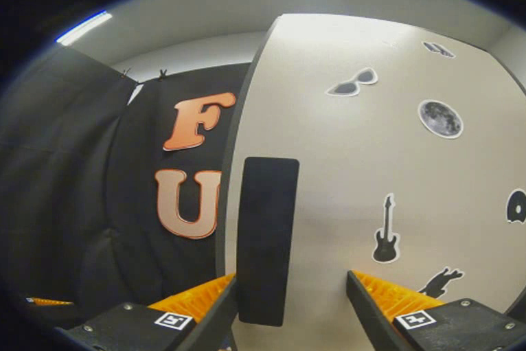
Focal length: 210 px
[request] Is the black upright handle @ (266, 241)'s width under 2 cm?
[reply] no
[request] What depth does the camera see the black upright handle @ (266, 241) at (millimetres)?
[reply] 124 mm
